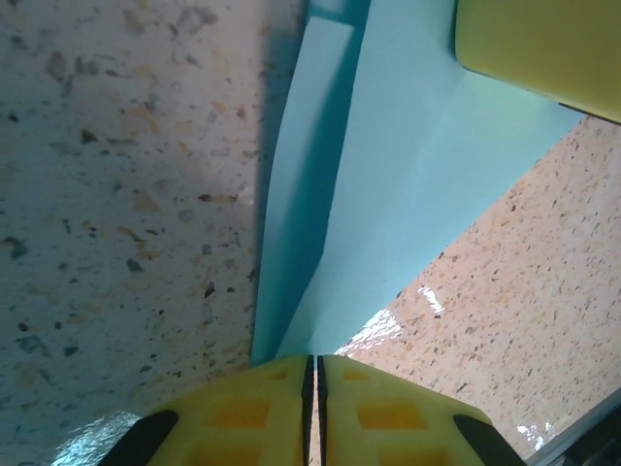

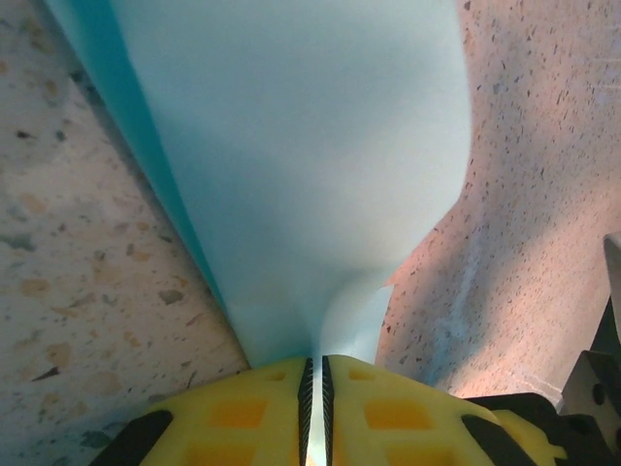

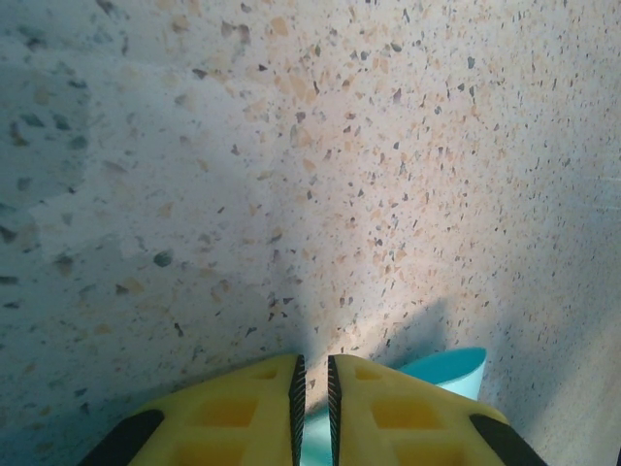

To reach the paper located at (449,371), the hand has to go right.
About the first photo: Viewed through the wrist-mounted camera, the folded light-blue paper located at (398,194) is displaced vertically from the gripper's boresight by 40 mm up.
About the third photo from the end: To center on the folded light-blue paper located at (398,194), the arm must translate right.
